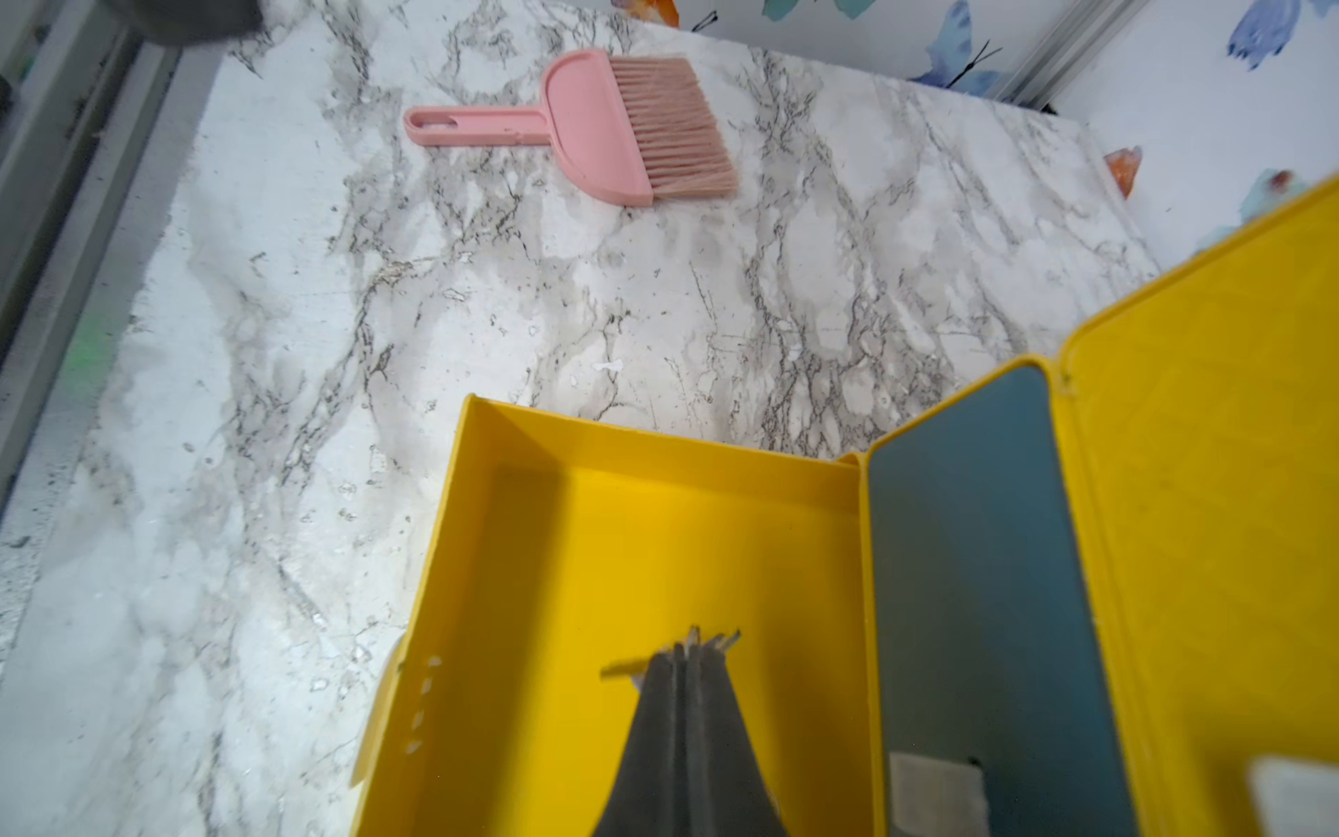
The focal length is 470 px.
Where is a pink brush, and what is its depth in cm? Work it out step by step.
Pixel: (601, 127)
Edge pixels: (409, 109), (723, 138)
Apparent size = sqrt((723 - 409)**2 + (138 - 109)**2) = 315 px
True size ~ 19.2 cm
Depth = focal length * true size / apparent size = 470 * 19.2 / 315 = 28.6 cm
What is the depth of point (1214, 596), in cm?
7.8
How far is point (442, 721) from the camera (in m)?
0.17
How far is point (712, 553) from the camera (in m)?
0.22
